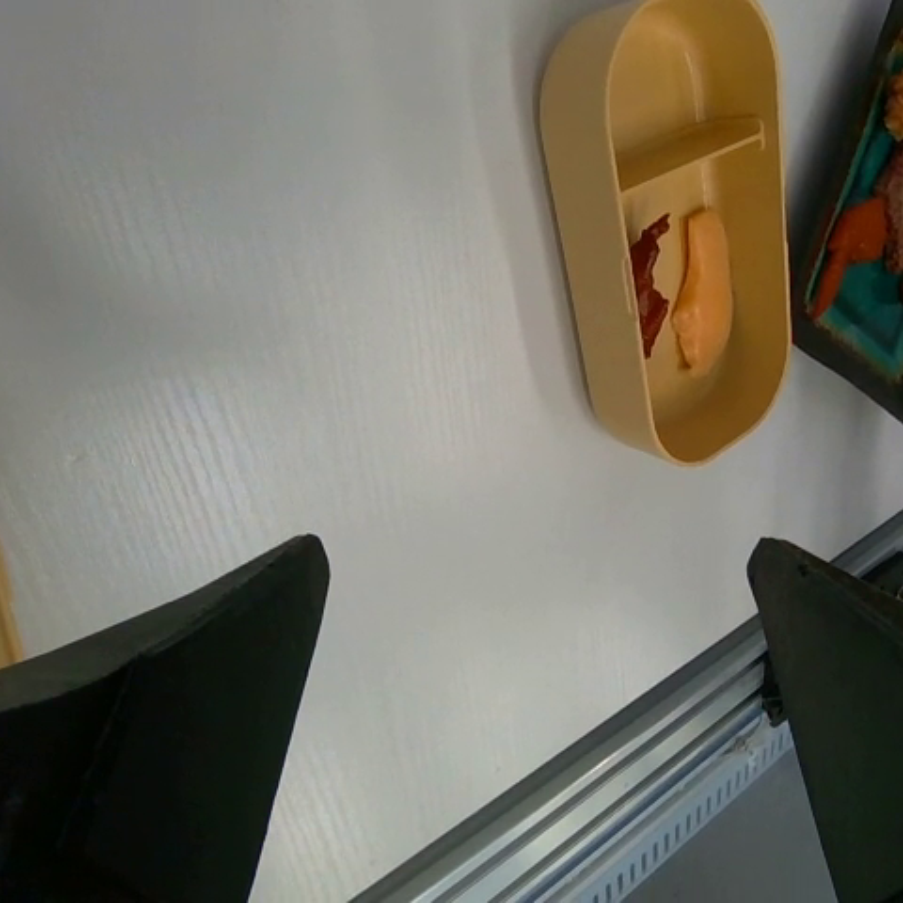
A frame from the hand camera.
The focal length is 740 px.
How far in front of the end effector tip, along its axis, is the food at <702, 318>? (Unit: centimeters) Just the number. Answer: 19.9
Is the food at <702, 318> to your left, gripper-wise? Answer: no
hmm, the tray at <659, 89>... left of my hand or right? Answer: right
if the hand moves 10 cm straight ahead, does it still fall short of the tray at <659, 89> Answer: yes
